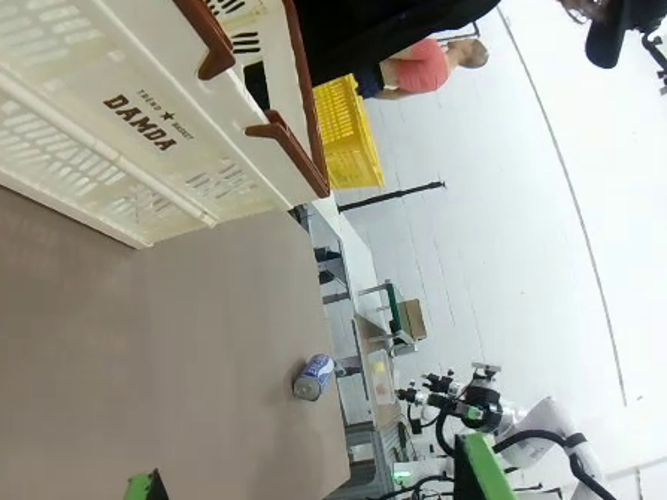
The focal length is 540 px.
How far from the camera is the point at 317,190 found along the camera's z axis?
1.552ft

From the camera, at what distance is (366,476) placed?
263.7 centimetres

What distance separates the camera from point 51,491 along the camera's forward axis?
317 mm

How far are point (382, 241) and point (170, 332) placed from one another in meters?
3.650

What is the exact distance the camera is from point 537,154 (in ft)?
12.489

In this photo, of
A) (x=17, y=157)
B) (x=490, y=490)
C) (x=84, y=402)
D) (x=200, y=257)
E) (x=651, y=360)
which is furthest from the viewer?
(x=651, y=360)

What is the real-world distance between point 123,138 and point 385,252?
3.841m

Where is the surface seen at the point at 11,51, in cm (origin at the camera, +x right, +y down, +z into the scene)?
(-16.1, -10.6, 23.1)

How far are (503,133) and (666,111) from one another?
1.312 metres

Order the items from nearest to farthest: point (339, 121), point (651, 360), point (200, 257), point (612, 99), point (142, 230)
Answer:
point (142, 230)
point (200, 257)
point (339, 121)
point (651, 360)
point (612, 99)

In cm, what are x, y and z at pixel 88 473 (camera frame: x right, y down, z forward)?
(-18.8, 17.0, 36.2)

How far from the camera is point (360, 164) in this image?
1.522 meters

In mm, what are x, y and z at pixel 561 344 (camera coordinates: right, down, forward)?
(1615, 630, 3556)

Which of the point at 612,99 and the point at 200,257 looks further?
the point at 612,99

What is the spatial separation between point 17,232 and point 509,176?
3868mm

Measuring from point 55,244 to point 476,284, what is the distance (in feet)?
12.058

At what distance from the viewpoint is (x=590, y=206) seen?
3611 millimetres

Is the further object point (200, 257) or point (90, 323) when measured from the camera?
point (200, 257)

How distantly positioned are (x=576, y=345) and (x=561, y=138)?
1506mm

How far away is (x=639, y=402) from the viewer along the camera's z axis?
3.273m

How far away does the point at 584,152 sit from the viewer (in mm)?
3679

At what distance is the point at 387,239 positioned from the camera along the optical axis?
4.147m

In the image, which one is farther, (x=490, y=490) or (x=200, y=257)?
(x=200, y=257)
